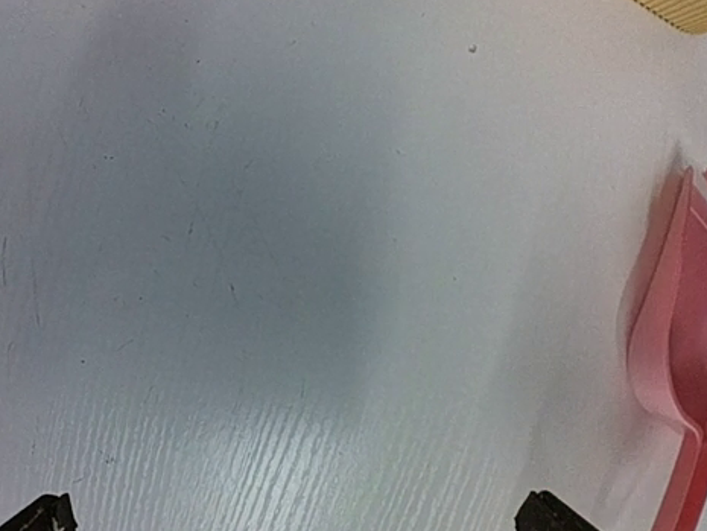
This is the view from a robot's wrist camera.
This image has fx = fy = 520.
1. What is the distance between the camera and the dustpan located at [706, 352]? No need to be exact. Tell me briefly.
Depth: 25 centimeters.
2. please estimate depth for the point at [479, 78]
No need to be exact. Tell me briefly.
21 centimeters or so.
3. the depth at the point at [195, 186]? No need to be exact. Tell me briefly.
About 18 centimeters from the camera.
